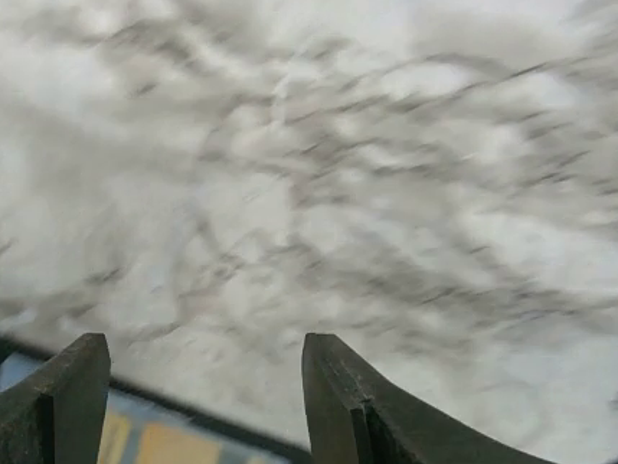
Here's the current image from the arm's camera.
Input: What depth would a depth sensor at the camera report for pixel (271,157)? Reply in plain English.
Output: Seen from the camera, pixel (271,157) lies at a depth of 25.9 centimeters.
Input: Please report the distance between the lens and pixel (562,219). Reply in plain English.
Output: The camera's distance to pixel (562,219) comes out to 25.3 centimeters.
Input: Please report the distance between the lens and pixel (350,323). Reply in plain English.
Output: From the lens, pixel (350,323) is about 26.1 centimeters away.
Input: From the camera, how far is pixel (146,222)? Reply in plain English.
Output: The range from the camera to pixel (146,222) is 26.5 centimeters.
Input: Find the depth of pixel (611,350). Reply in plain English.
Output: The z-distance from the camera to pixel (611,350) is 25.5 centimeters.
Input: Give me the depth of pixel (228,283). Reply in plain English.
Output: In camera coordinates, pixel (228,283) has a depth of 26.4 centimeters.
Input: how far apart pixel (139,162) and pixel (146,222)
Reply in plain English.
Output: The segment joining pixel (139,162) and pixel (146,222) has a length of 2.6 centimeters.
